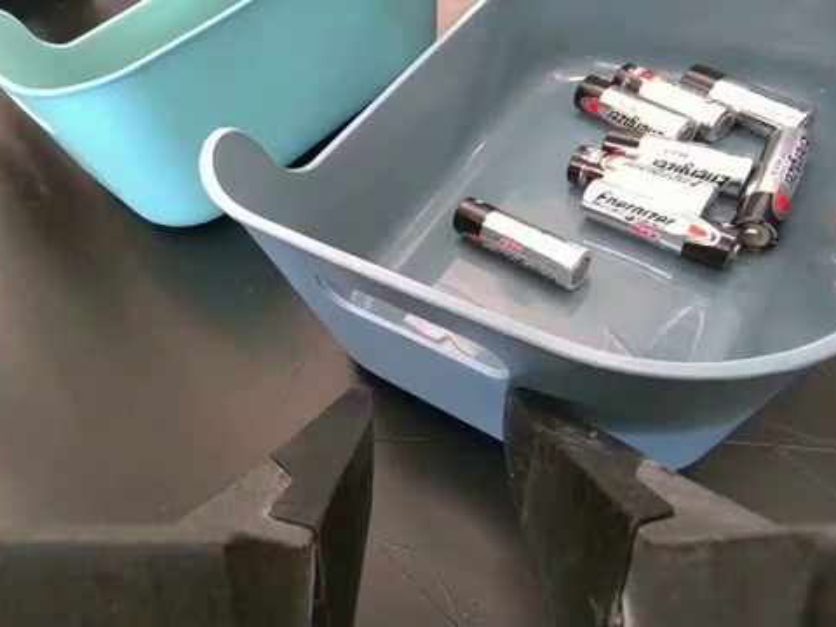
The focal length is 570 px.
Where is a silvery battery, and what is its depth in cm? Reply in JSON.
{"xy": [770, 112], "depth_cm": 19.4}
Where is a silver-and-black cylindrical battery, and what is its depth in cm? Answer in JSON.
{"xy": [554, 258], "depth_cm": 17.7}
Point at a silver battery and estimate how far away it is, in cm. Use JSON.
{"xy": [690, 159], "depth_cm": 19.0}
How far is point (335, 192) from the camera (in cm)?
17.5
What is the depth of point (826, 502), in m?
0.13
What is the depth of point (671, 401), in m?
0.09
